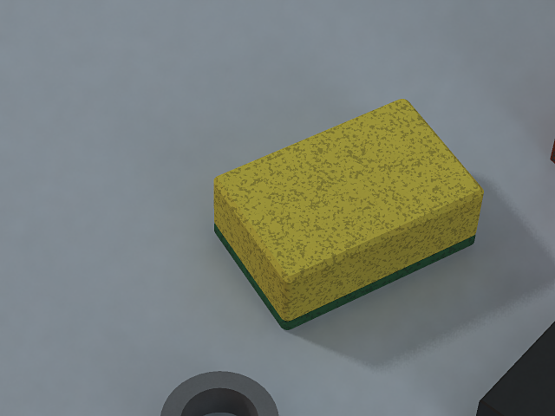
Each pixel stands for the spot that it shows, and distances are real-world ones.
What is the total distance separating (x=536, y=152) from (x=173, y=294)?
0.19 m

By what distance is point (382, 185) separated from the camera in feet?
2.31

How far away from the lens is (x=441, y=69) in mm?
803

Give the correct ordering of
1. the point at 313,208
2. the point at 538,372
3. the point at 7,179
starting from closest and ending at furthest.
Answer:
the point at 538,372, the point at 313,208, the point at 7,179

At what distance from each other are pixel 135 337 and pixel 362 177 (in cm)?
12.2

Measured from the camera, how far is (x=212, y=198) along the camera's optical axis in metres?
0.75

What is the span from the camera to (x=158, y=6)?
827 millimetres

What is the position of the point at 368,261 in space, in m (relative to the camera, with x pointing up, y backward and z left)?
(-0.023, -0.694, -0.040)

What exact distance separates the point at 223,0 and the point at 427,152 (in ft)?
0.56

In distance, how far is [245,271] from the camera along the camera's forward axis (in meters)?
0.71

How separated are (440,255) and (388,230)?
0.146 ft

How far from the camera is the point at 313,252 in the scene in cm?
68.0

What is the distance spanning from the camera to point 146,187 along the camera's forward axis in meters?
0.75

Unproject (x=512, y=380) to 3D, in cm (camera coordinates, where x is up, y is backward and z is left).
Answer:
(-7.0, -65.1, -9.6)

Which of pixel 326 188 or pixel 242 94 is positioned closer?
pixel 326 188

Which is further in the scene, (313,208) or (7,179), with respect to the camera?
(7,179)

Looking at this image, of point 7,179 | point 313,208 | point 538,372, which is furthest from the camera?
point 7,179

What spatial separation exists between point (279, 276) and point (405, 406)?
3.02 inches

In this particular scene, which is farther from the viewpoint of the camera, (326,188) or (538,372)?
(326,188)

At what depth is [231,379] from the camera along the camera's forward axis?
0.66 meters

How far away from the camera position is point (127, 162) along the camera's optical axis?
760mm

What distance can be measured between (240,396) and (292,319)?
51mm

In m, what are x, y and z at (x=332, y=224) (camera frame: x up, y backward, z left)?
(-0.007, -0.690, -0.024)
